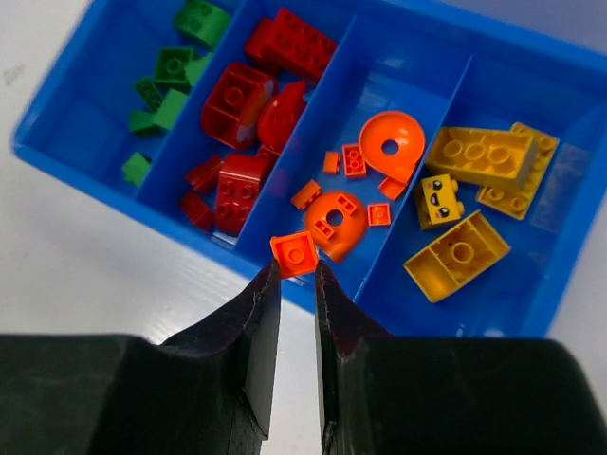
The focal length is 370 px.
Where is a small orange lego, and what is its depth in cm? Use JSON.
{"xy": [294, 253], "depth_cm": 14.6}
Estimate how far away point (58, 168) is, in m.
0.244
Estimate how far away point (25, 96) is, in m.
0.361
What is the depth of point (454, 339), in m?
0.034
